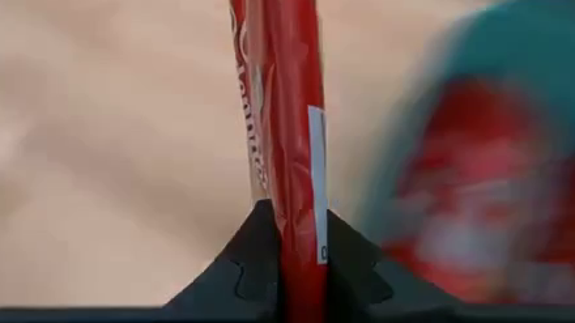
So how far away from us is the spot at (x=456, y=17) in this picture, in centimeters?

34.3 centimeters

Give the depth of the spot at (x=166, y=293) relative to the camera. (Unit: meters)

0.301 meters

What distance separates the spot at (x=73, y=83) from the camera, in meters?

0.326 meters

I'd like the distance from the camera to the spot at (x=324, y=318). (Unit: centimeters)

8.2 centimeters

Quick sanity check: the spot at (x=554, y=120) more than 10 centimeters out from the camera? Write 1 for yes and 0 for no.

1

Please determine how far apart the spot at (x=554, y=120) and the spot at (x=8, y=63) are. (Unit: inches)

16.2 inches

